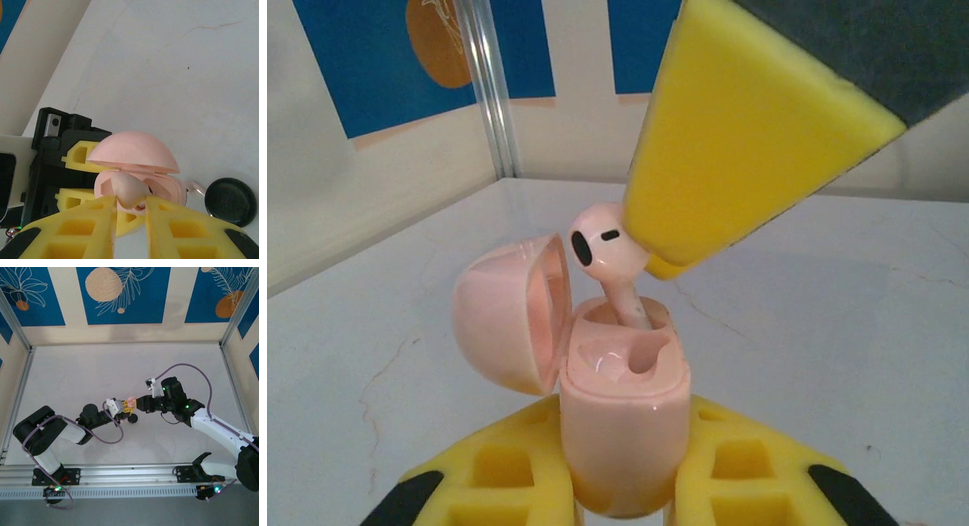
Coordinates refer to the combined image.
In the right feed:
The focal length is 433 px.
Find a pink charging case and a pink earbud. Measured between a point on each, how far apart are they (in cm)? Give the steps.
Pink charging case: at (624, 410), depth ≈ 6.3 cm
Pink earbud: at (603, 244), depth ≈ 7.4 cm
Difference in the image plane ≈ 2.5 cm
Depth difference = 7.4 − 6.3 = 1.1 cm
Total distance = √(difference in the image plane² + depth difference²) = √(2.5² + 1.1²) = 2.7 cm
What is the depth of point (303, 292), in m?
0.460
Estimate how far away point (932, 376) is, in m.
0.275
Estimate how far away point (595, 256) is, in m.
0.074
